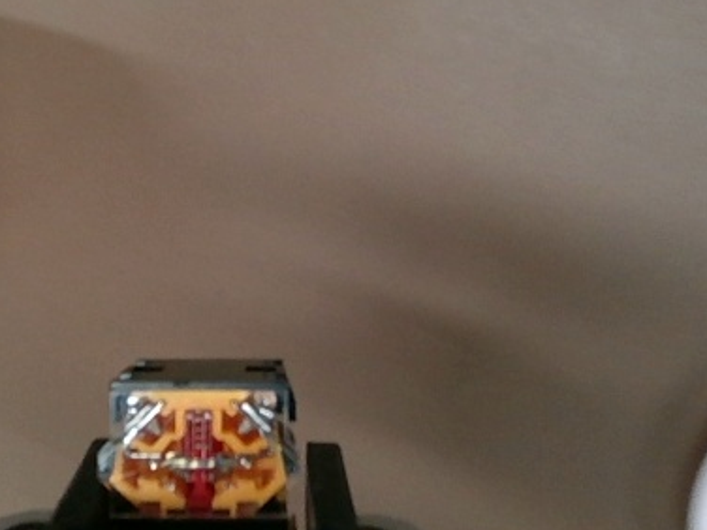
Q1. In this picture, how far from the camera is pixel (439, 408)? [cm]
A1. Depth: 37.7 centimetres.

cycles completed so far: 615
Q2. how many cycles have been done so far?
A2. 615 cycles have been completed so far.

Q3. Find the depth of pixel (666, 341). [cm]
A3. Depth: 34.5 centimetres.

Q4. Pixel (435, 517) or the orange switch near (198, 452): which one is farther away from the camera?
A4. Pixel (435, 517) is farther.

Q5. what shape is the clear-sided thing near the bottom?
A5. boxy, with angled sides

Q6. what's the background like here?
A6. it's a plain, brownish-beige surface with nothing much on it.

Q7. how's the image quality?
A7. it's a bit soft and grainy, with blurry shadows across the background.

